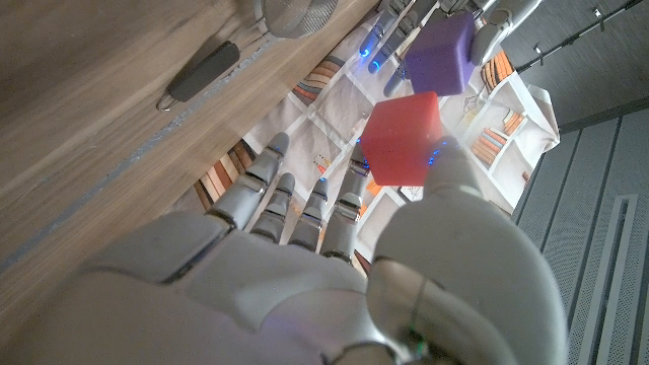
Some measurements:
Find the true width of the red block.
[A] 4 cm
[B] 10 cm
[C] 6 cm
[D] 3 cm
A
I'm wondering how far the red block at pixel (402,133) is from the purple cube at pixel (438,56).
[A] 5 cm
[B] 9 cm
B
closest to cam between the purple cube and the red block?
[A] the purple cube
[B] the red block
B
